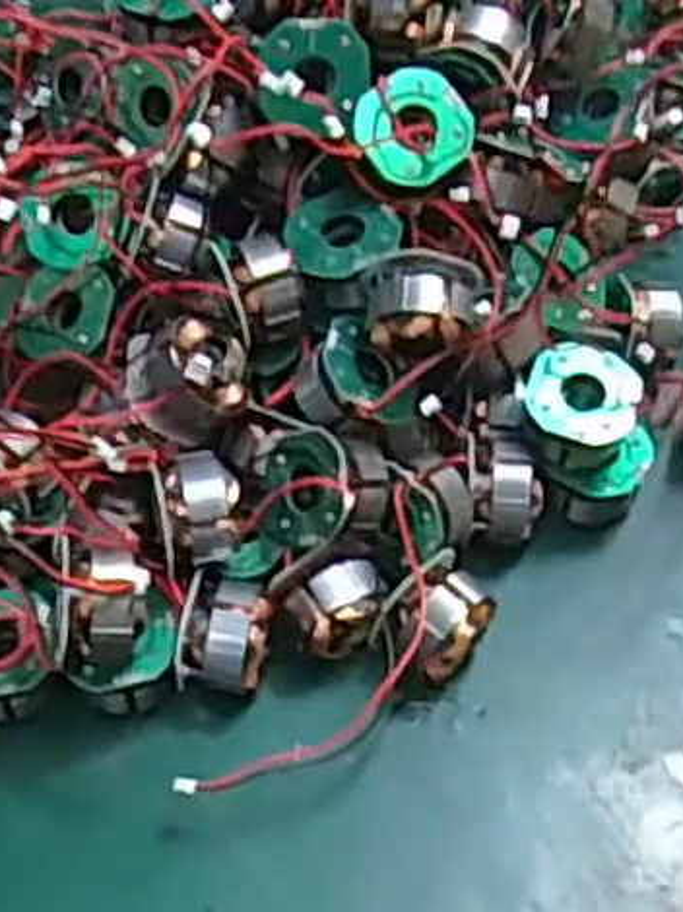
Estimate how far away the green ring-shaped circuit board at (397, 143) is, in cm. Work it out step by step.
Endpoints: (380, 80), (450, 173)
Actual span ≈ 3.2 cm
Span in the image = √((450 − 380)² + (173 − 80)²) = 116 px
Focal length ≈ 1300 px
Depth = focal length × actual span ÷ span in the image = 1300 × 3.2 ÷ 116 = 35.9 cm
